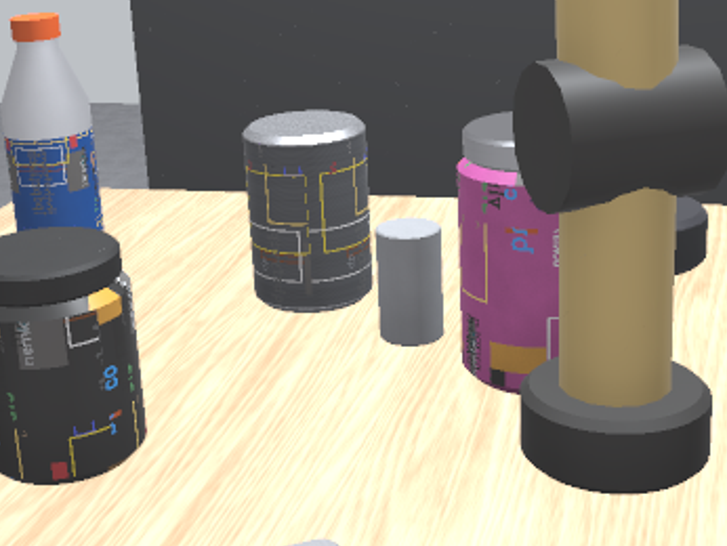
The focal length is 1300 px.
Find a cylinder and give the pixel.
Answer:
(410, 282)

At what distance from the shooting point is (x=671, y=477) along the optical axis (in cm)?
56.8

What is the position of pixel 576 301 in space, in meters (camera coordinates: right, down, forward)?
(0.091, 0.012, 0.565)

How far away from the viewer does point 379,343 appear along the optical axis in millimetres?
737

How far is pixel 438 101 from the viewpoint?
4.030 ft

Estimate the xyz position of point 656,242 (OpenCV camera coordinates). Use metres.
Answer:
(0.121, -0.013, 0.550)

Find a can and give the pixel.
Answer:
(309, 211)

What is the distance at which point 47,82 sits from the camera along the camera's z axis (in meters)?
0.78

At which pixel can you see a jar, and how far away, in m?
(51, 353), 0.568 m

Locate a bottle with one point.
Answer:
(49, 133)

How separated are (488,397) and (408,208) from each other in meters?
0.33

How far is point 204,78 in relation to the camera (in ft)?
4.20

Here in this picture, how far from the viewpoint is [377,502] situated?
57.1 cm

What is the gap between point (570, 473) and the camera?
22.51 inches

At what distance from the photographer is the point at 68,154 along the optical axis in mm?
796
